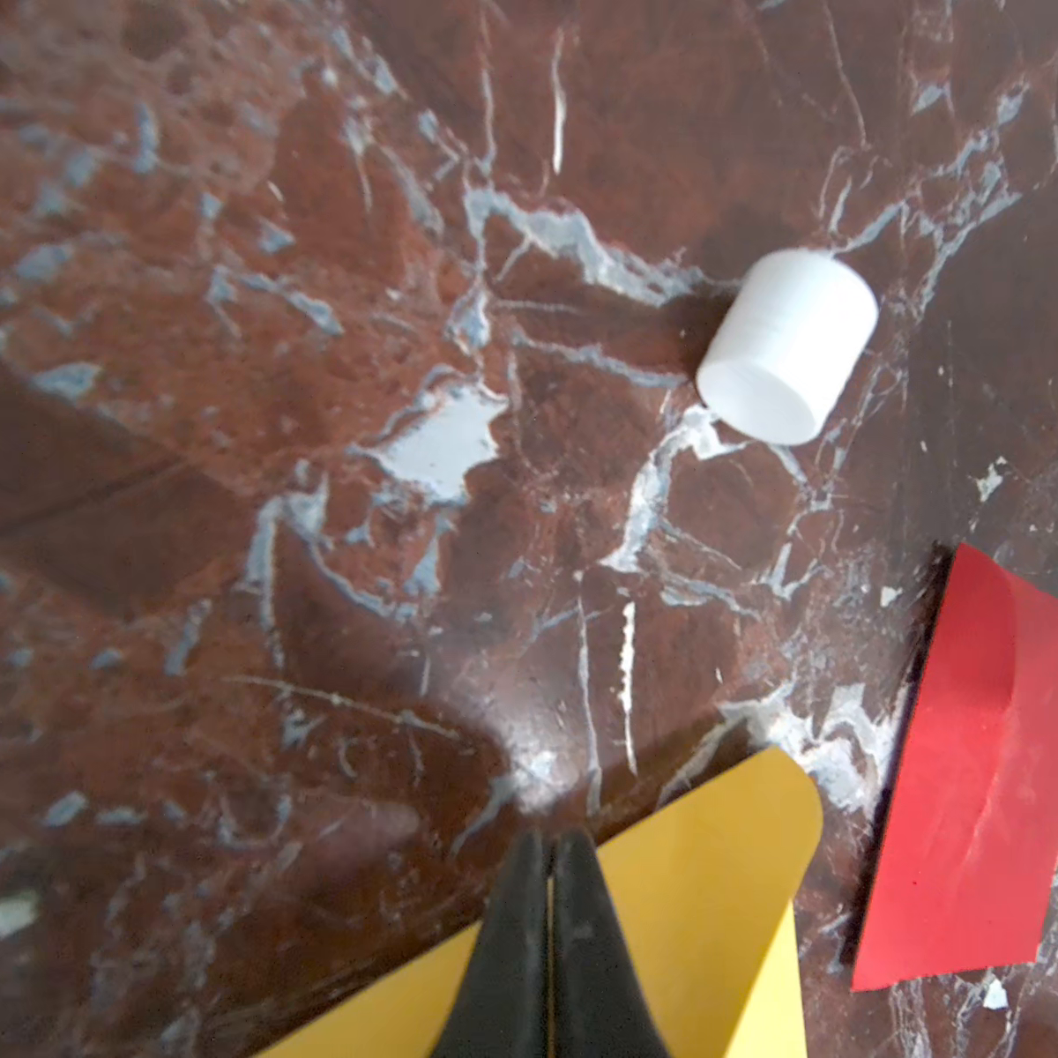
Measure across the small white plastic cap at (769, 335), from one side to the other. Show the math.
Real size ≈ 2.3 cm
Edge pixels: (726, 313), (849, 377)
Size in the image = √((849 - 726)² + (377 - 313)²) = 139 px
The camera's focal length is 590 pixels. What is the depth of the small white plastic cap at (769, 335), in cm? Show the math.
Distance from the camera = focal length × real size / size in the image = 590 × 2.3 / 139 = 9.8 cm
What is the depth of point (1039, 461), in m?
0.179
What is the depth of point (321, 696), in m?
0.087
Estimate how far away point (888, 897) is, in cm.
15.3
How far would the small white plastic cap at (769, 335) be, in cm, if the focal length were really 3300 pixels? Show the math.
Distance from the camera = focal length × real size / size in the image = 3300 × 2.3 / 139 = 54.6 cm
